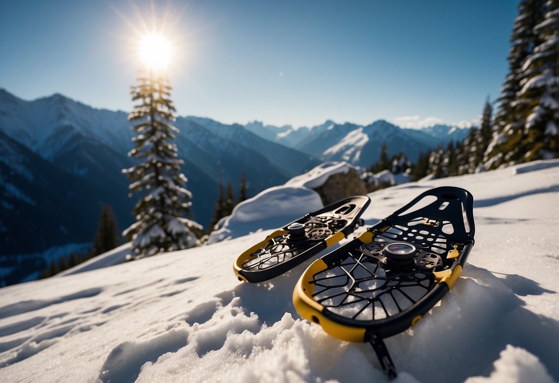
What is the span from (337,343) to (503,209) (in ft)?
13.8

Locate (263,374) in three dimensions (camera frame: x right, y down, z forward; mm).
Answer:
(-79, 895, 1229)

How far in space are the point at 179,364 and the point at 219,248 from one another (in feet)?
12.6

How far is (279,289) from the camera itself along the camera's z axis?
2.18 meters

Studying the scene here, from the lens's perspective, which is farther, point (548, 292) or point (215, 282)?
point (215, 282)

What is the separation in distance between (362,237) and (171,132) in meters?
14.0

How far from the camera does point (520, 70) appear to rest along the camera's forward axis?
1559 cm

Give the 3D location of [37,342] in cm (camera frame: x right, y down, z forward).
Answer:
(-267, 166, 278)

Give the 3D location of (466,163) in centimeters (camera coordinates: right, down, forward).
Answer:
(2947, -440, 3981)

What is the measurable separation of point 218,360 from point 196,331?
17.1 inches

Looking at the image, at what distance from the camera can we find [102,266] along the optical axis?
14.3m

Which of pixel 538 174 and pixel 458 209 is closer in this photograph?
pixel 458 209

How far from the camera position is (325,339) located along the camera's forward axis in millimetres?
1441

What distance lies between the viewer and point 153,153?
12406mm

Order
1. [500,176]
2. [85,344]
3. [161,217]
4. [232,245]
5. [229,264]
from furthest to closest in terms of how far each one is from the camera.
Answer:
[161,217] → [500,176] → [232,245] → [229,264] → [85,344]

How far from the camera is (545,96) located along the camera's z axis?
11.6 metres

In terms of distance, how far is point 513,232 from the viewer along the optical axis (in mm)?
2801

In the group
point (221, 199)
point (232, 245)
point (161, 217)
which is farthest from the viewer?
point (221, 199)

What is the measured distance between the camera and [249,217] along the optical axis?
834 cm

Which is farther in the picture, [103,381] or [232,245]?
[232,245]

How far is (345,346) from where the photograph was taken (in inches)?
53.5

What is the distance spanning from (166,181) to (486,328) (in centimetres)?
1303

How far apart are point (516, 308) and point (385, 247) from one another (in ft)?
2.43
